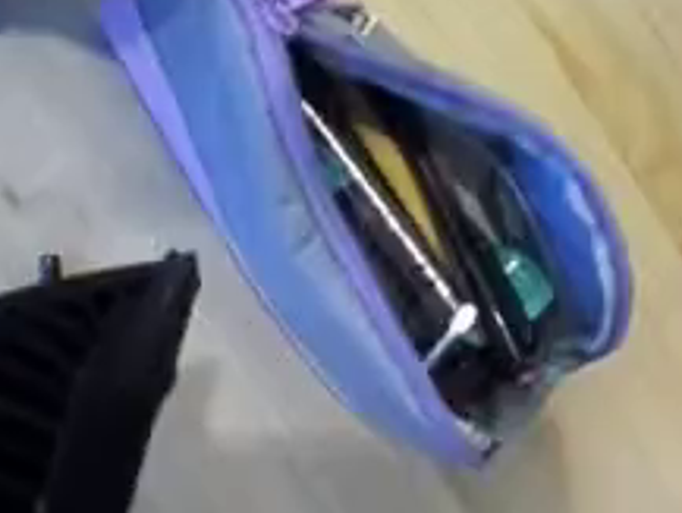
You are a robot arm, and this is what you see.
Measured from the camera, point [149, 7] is 0.41 meters away.
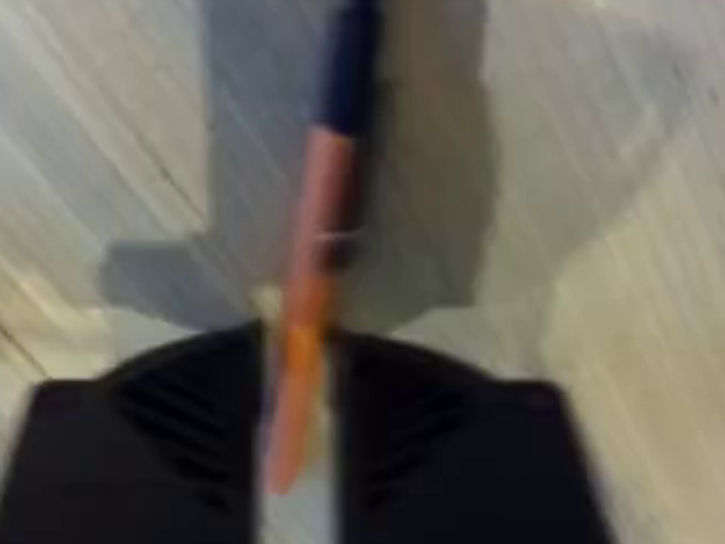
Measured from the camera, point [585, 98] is 0.18 meters away.
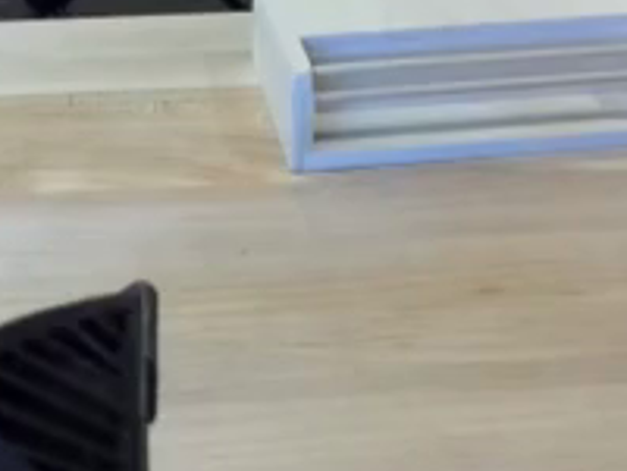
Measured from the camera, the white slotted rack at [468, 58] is 0.55 meters away.
